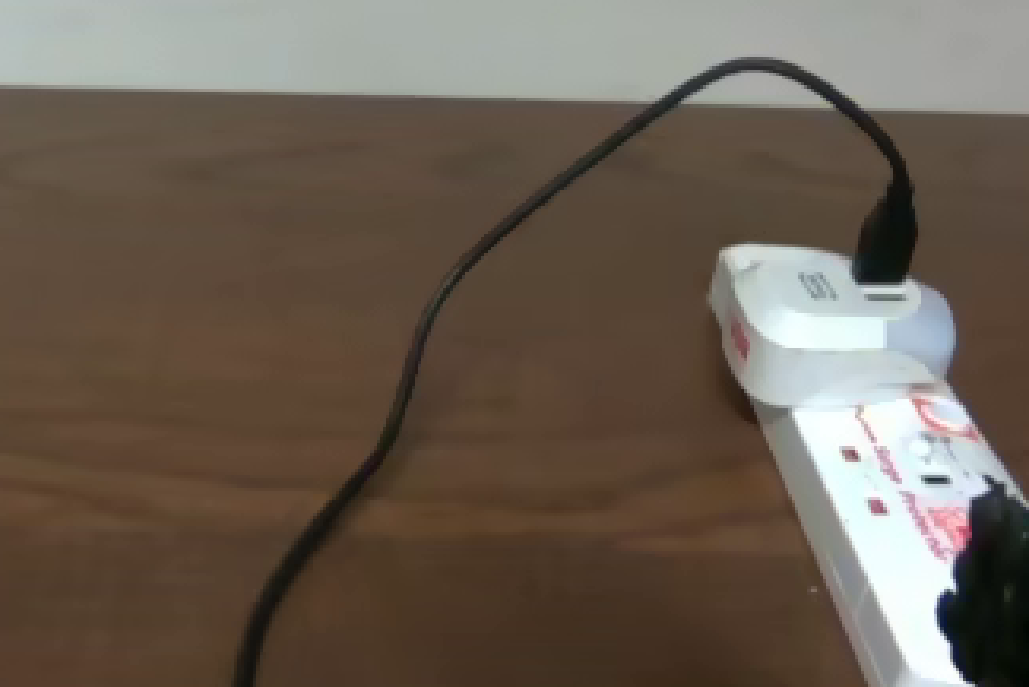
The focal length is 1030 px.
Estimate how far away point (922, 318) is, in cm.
32.7
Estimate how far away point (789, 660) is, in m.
0.284
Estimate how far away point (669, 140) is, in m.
0.570
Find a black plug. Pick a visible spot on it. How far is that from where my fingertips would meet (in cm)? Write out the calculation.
Where the fingertips would meet: at (403, 632), depth ≈ 9.5 cm
Black plug: at (891, 229), depth ≈ 33.6 cm
Ahead = object depth - fingertip depth = 33.6 - 9.5 = 24.1 cm
Right of the fingertips ≈ 16.0 cm
Down from the fingertips ≈ -4.3 cm
Total distance = sqrt(ahead^2 + right^2 + down^2) = sqrt(24.1^2 + 16.0^2 + (-4.3)^2) = 29.2 cm
